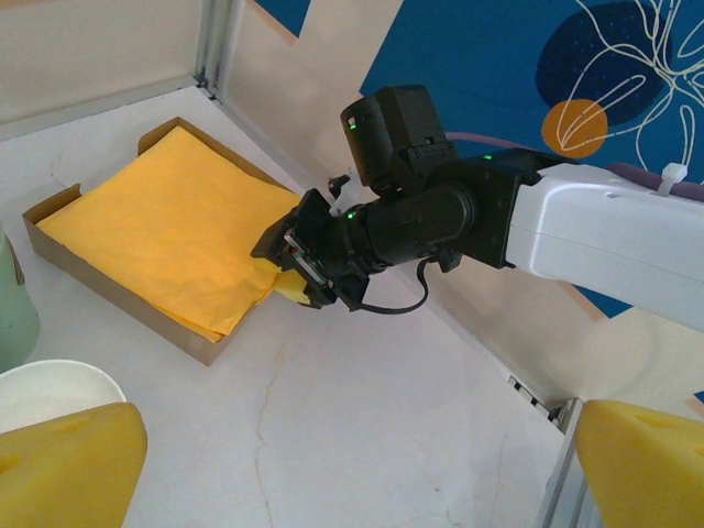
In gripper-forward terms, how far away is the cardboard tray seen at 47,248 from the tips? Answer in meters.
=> Still 0.288 meters.
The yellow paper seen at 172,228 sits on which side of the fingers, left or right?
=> Hmm, left.
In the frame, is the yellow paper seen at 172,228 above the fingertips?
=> Yes.
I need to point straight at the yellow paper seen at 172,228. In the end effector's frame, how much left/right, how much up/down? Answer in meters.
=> Go 0.191 meters left and 0.088 meters down.
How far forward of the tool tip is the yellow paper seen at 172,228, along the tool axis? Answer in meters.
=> The yellow paper seen at 172,228: 0.346 meters.
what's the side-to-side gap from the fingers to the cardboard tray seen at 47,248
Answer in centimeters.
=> Roughly 28.3 centimeters left.
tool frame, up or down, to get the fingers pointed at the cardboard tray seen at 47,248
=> Move the gripper down.
